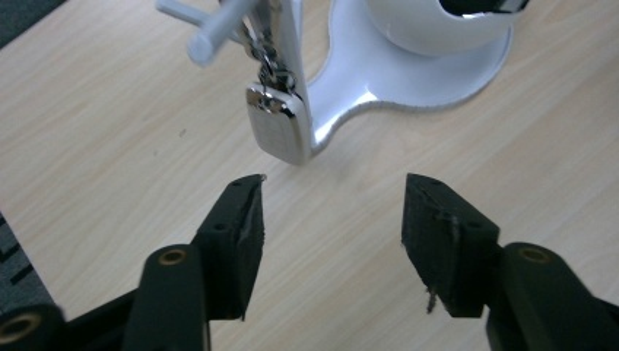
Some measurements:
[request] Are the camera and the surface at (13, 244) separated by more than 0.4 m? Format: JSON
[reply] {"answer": true}
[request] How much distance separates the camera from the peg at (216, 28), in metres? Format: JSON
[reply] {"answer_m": 0.086}
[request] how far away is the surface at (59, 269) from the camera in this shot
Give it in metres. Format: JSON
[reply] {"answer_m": 0.296}
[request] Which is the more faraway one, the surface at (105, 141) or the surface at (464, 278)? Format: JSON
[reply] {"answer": "surface at (105, 141)"}
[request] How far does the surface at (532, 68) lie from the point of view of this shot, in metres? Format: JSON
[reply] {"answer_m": 0.298}
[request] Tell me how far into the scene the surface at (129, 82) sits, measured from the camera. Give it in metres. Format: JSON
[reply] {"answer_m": 0.323}
